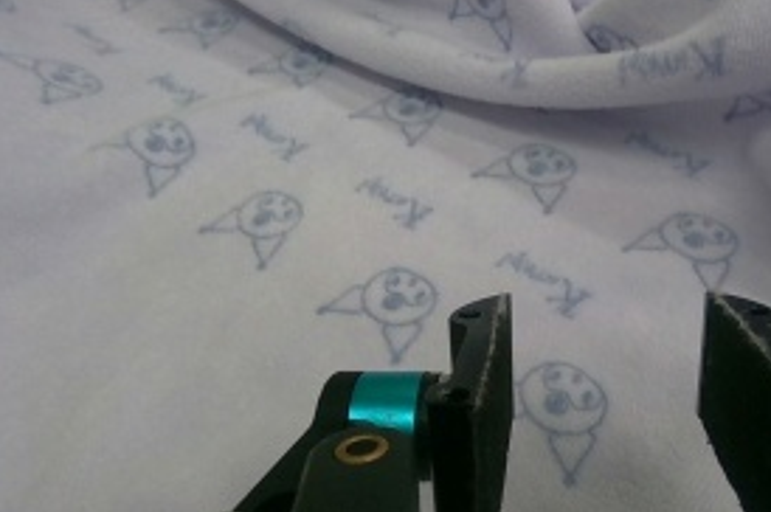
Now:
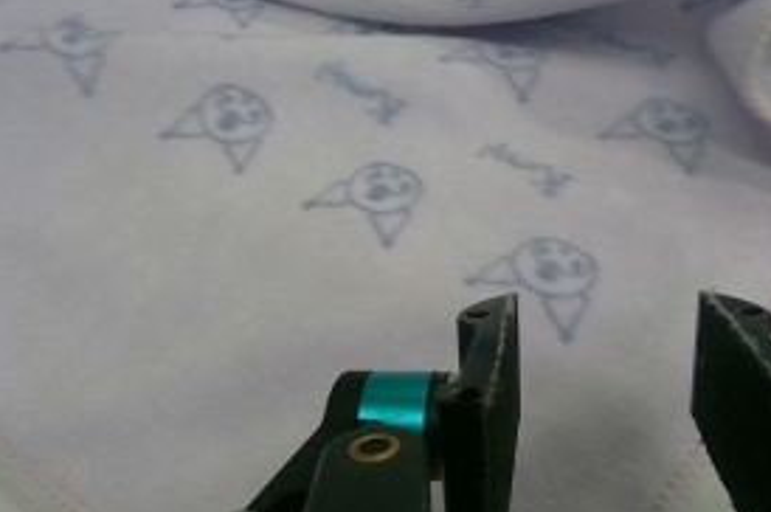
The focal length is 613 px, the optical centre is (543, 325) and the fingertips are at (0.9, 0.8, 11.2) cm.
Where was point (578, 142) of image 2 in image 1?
[600, 253]
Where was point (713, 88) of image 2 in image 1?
[750, 204]
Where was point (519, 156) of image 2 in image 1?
[539, 266]
